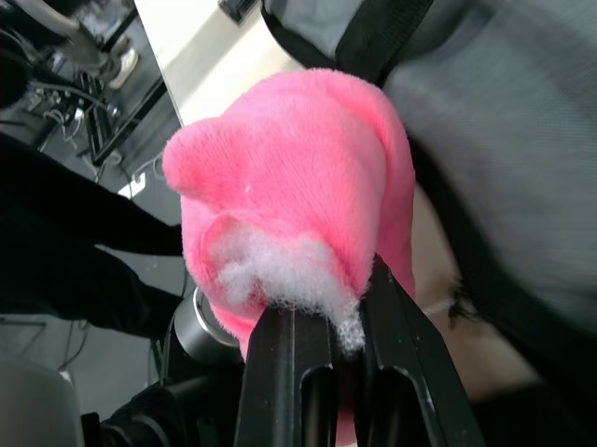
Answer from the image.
distance from the surface at <273, 262> to the surface at <340, 264> - 1.2 centimeters
the surface at <344, 165> / the surface at <146, 29> distance - 43.8 centimeters
the surface at <146, 29> range from camera - 40.8 centimeters
the surface at <184, 113> camera depth - 31.0 centimeters
the surface at <322, 94> minus the surface at <273, 262> depth - 2.2 centimeters
the surface at <344, 165> depth (from camera) - 6.8 centimeters
sensor-to-surface at <168, 381> distance - 30.8 centimeters
